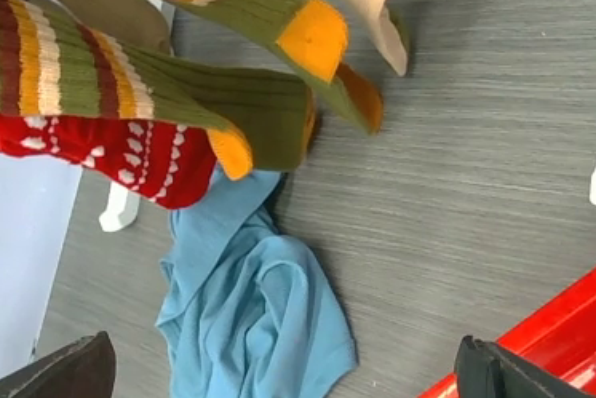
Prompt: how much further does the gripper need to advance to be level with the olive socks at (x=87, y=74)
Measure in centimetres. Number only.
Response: 19.9

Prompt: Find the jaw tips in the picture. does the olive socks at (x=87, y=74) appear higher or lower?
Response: higher

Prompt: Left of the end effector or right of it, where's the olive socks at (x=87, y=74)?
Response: left

